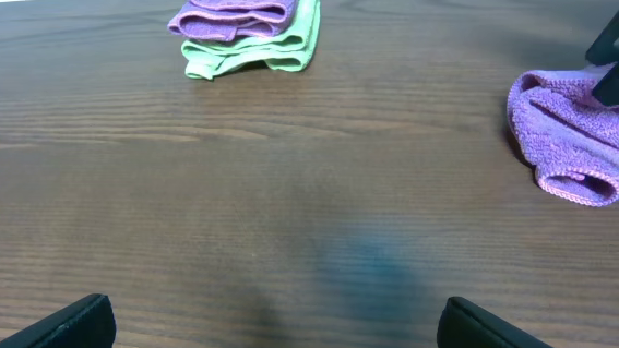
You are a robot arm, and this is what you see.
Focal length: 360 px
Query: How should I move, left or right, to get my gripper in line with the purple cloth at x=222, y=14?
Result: left
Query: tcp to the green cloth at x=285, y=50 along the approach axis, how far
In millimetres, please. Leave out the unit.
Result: 315
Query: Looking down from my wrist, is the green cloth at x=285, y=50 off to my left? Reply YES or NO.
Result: NO.
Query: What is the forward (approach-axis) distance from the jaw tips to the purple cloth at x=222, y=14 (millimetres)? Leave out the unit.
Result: 315
